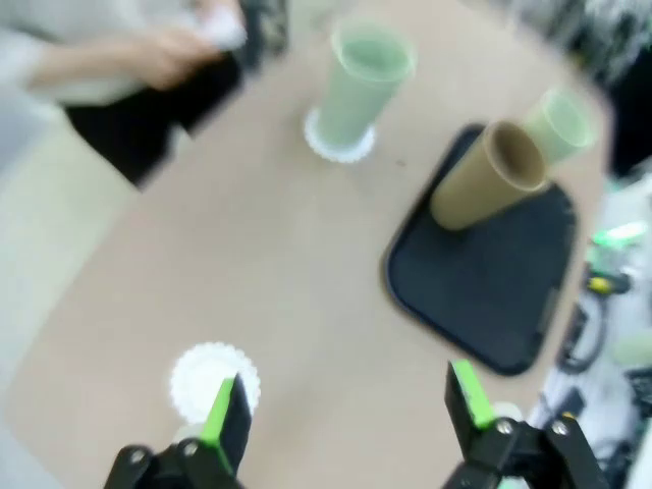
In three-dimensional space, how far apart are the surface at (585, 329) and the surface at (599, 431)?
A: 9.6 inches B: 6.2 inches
A

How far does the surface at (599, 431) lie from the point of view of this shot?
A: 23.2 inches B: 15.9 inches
A

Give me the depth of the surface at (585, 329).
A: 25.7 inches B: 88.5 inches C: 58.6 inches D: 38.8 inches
A

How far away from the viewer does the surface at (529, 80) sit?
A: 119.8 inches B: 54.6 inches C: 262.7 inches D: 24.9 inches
D

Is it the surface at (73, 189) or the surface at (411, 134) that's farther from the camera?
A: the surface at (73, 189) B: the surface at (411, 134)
A

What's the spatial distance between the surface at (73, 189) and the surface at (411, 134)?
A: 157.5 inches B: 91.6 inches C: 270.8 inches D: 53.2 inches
D

